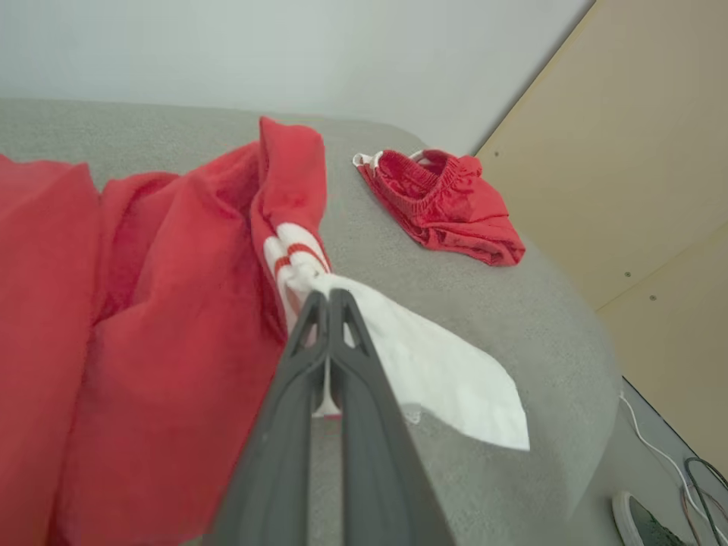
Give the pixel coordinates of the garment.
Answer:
(29, 318)

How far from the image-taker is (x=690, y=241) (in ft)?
2.827

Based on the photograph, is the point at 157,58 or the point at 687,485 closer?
the point at 157,58

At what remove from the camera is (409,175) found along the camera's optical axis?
37.9 cm

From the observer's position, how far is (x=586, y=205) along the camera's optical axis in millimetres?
947

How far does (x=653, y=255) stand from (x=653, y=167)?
20.3cm

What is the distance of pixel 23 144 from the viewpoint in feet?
0.661

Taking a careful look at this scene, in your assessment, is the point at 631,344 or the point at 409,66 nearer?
the point at 409,66

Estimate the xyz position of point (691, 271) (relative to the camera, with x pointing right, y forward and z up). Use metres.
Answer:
(0.743, 0.878, 0.004)

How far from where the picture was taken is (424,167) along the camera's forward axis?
0.390m

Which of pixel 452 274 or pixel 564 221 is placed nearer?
pixel 452 274

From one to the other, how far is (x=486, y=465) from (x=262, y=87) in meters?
0.517

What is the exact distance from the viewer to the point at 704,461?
3.192 feet

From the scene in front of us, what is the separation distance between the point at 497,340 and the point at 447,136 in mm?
691

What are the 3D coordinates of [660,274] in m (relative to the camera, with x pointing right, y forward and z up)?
(0.698, 0.914, -0.003)

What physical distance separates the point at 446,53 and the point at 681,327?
0.846 m

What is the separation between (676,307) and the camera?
916 mm

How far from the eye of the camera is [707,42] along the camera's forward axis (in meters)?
0.747
